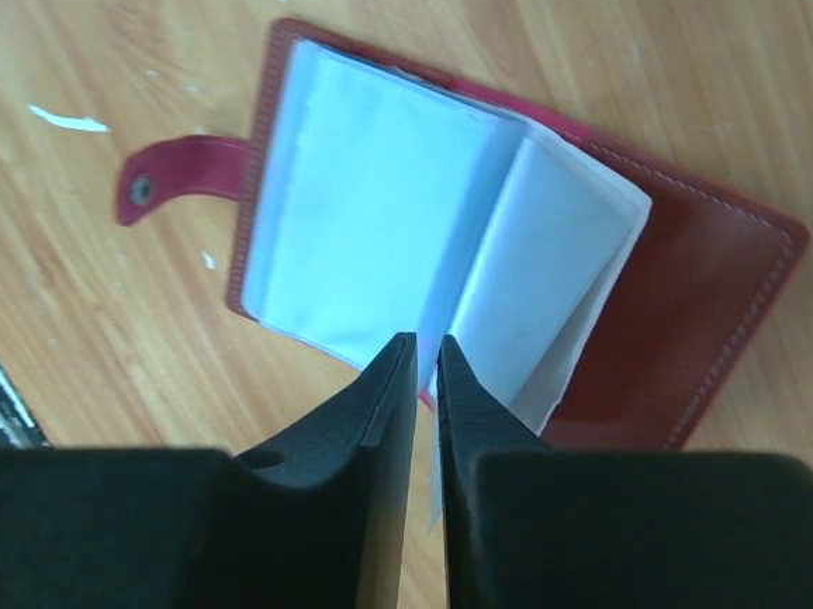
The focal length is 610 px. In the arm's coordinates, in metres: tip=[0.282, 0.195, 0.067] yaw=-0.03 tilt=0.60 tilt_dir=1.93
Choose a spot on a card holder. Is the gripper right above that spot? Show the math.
Card holder: at (719, 246)
Where the gripper would land: (458, 297)
Offset right in the image ~ 0.071 m
Offset up in the image ~ 0.019 m
Image right, in the arm's axes = (cos(yaw), sin(yaw)) = (cos(-0.03), sin(-0.03)) = (1.000, -0.030)
Image up, in the arm's axes = (-sin(yaw), cos(yaw)) = (0.030, 1.000)
Move = offset right * image right + offset up * image up = 0.071 * (1.000, -0.030) + 0.019 * (0.030, 1.000) = (0.072, 0.017) m
Goal = tip + move = (0.282, 0.195) + (0.072, 0.017) = (0.354, 0.212) m
Length of the move = sqrt(0.072**2 + 0.017**2) = 0.074 m
Lined up (within 0.02 m)? 0.074 >= 0.02, so no
